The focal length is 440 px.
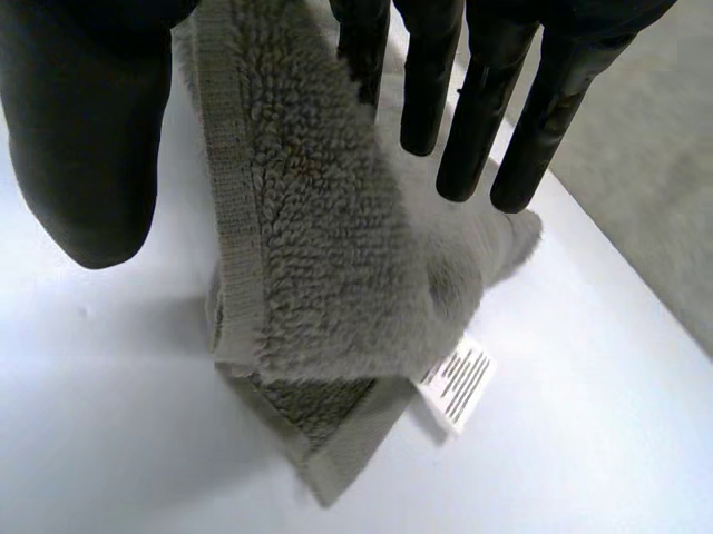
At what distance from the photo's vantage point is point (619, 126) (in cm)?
54.8

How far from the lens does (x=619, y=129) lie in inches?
21.58

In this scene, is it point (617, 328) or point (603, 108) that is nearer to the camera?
point (617, 328)

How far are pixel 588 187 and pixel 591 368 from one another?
0.314 m

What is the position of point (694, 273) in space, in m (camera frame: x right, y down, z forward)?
(0.391, 0.011, 0.496)

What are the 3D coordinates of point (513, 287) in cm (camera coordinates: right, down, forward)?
(13.6, 2.1, 37.2)

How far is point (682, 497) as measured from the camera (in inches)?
12.43

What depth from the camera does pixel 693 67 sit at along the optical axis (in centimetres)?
49.2

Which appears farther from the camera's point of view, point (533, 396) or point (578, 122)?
point (578, 122)

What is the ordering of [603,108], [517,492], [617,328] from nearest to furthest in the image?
[517,492] → [617,328] → [603,108]

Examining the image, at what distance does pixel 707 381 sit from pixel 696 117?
0.290 meters

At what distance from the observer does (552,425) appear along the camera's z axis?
30.1 centimetres

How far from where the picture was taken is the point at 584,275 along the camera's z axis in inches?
17.47

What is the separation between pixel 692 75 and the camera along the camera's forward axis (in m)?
0.492

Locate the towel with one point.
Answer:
(323, 257)

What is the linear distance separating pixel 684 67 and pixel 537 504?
0.513 metres

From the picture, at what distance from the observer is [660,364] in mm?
414

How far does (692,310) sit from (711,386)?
0.097 m
